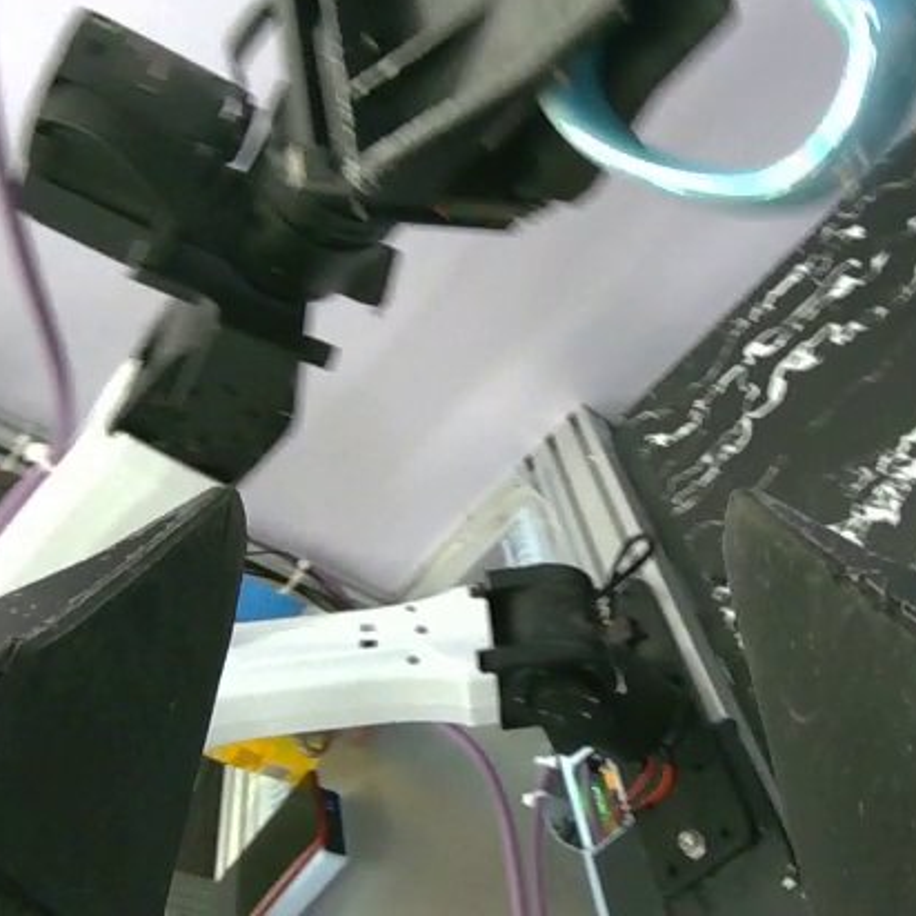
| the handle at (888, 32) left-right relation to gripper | right |
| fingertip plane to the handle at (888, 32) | 45 mm |
